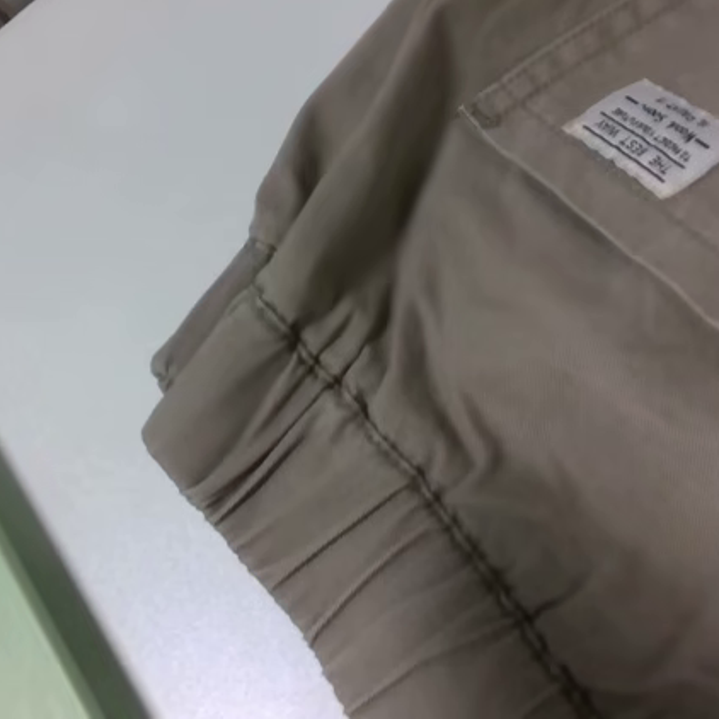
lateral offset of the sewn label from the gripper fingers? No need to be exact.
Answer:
3 inches right.
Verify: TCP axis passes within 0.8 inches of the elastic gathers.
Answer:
No.
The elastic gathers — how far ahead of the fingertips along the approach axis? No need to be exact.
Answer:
3 inches.
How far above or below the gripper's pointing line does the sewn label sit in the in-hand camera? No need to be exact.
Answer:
1 inch up.
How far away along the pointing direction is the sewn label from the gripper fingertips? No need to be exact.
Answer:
5 inches.
